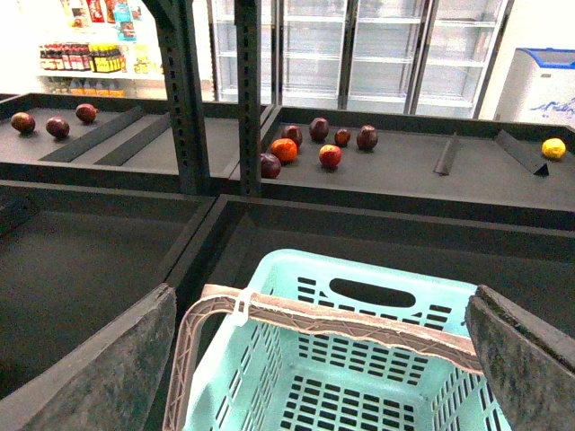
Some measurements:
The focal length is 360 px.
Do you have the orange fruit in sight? Yes.
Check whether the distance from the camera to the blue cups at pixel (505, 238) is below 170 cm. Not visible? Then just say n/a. n/a
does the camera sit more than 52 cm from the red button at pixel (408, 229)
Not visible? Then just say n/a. n/a
